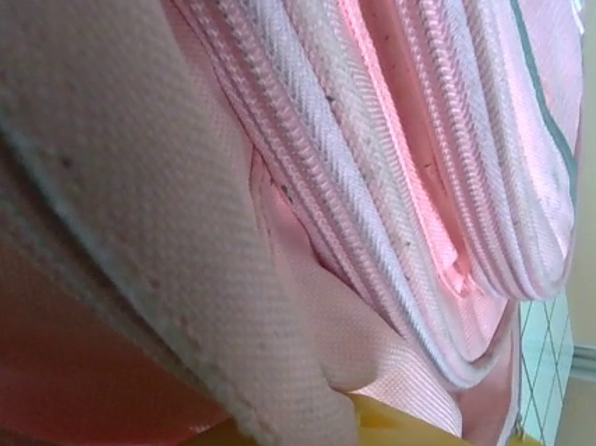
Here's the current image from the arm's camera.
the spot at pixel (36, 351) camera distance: 0.07 m.
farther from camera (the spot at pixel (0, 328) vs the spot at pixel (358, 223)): The spot at pixel (358, 223).
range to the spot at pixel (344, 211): 0.10 m.
